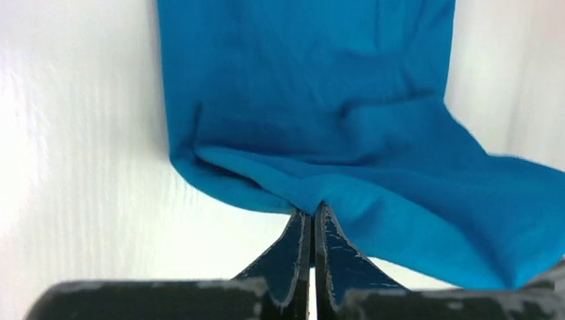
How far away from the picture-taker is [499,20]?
1.208 feet

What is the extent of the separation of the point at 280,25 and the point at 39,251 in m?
0.198

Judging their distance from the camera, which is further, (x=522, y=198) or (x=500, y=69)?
(x=500, y=69)

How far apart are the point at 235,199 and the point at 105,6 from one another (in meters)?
0.130

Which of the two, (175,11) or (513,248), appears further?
(175,11)

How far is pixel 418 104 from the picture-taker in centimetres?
31.9

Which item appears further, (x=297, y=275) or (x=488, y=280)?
(x=488, y=280)

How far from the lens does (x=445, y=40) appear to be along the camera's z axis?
0.329m

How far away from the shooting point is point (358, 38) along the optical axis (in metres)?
0.289

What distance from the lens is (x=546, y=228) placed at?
192 mm

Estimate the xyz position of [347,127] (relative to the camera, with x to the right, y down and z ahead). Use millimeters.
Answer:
(51, -25, 290)

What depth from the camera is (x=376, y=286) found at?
7.2cm

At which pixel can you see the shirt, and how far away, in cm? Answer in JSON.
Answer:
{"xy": [327, 113], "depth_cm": 28.5}

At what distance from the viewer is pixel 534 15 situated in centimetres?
39.3

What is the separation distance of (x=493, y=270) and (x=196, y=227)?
18.4cm

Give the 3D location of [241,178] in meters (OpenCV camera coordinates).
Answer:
(-0.025, 0.012, 0.245)

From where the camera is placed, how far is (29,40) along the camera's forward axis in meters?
0.206

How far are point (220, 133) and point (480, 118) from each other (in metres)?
0.281
